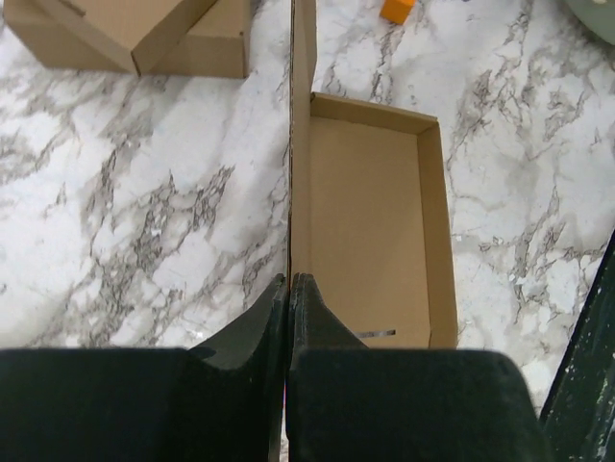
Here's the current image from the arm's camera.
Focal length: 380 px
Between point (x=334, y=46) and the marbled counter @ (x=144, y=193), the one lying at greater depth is point (x=334, y=46).
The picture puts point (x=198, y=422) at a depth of 3.7 centimeters.
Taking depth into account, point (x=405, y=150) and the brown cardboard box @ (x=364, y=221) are 8.6 centimeters apart.
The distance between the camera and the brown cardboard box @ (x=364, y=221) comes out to 34.4 centimeters.
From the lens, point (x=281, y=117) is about 37.2 centimeters away.
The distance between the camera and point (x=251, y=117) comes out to 36.6 centimeters.
